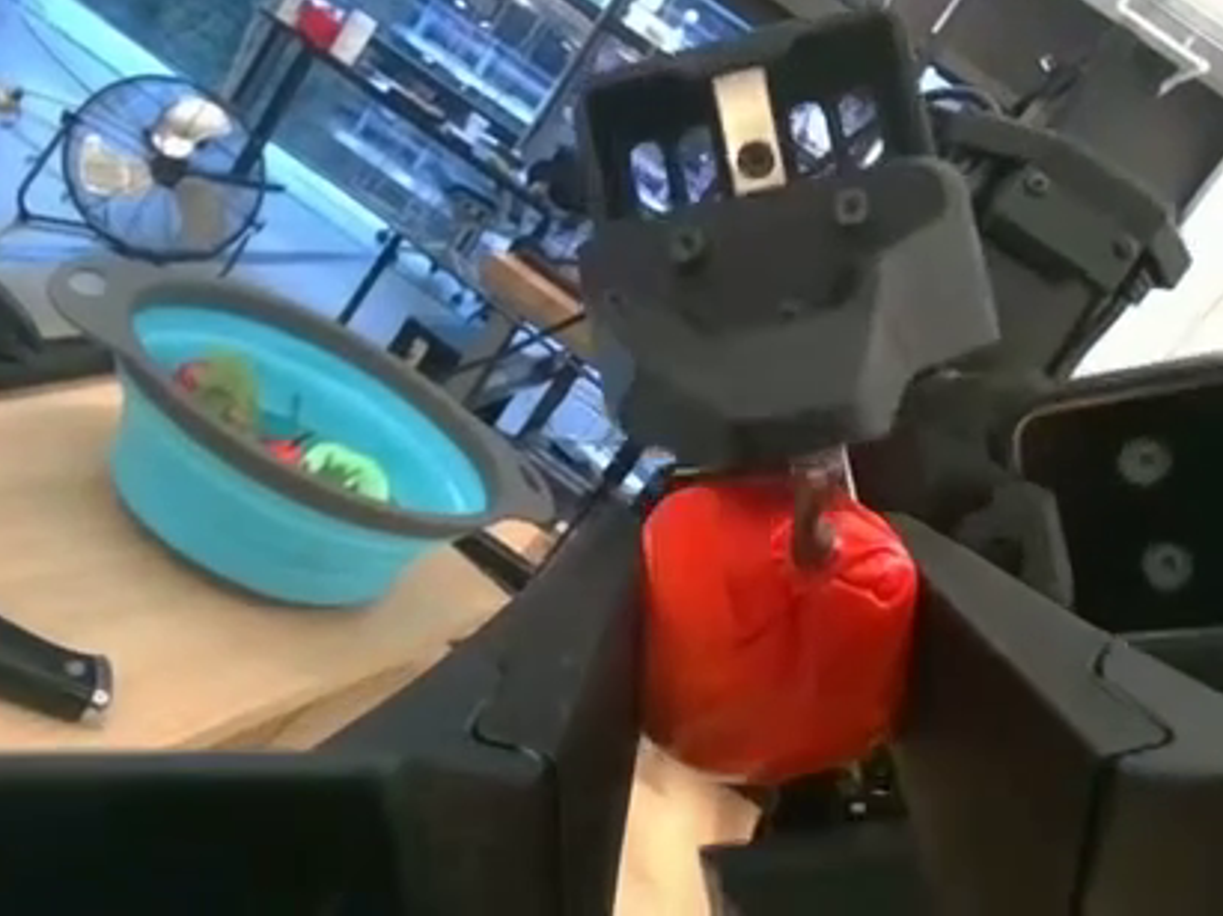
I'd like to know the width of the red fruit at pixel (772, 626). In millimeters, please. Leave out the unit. 24
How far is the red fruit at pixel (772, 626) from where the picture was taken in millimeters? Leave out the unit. 85
